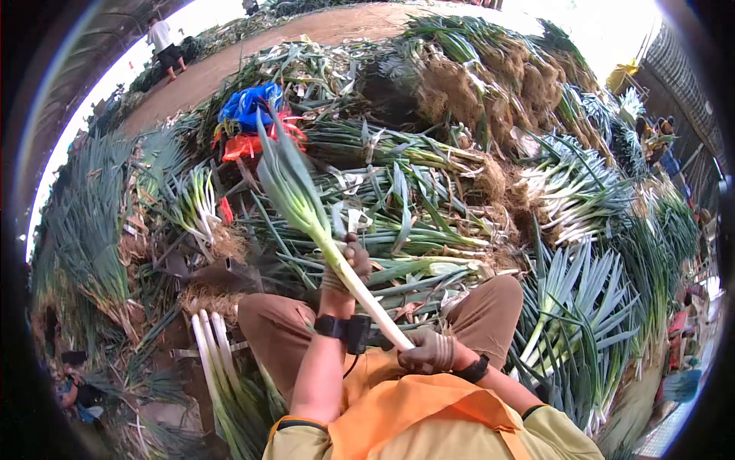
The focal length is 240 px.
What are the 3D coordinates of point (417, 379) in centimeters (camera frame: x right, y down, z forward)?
(5.8, 20.0, 28.6)

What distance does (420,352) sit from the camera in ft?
1.155

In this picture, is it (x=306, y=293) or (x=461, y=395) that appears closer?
(x=461, y=395)

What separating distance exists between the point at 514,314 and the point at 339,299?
42.1cm

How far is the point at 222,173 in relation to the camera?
102.6cm

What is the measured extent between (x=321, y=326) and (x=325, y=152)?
97.1cm

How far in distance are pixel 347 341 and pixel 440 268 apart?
1.659 feet

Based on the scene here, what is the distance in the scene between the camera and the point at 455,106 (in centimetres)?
114.1

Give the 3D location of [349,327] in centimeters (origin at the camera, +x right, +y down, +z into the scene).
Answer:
(-4.5, 15.3, 37.7)

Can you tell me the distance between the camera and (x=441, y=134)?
48.23 inches

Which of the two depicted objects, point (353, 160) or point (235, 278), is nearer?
point (235, 278)

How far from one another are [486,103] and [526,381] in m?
1.436

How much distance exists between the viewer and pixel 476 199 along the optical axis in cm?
106.8

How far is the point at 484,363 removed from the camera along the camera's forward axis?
349 mm

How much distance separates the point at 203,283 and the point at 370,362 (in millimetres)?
670

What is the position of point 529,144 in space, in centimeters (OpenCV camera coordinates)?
(107.1, -64.2, 130.6)

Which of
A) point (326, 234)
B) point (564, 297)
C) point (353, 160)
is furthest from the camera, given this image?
point (353, 160)

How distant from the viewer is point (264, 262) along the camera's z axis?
37.81 inches

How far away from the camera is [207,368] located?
0.560 metres

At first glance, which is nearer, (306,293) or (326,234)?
(326,234)

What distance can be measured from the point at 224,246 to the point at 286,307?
35.4cm

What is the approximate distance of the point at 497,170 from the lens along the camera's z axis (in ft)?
3.189

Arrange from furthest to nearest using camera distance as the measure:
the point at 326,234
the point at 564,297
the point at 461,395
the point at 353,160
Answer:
the point at 353,160 → the point at 564,297 → the point at 326,234 → the point at 461,395
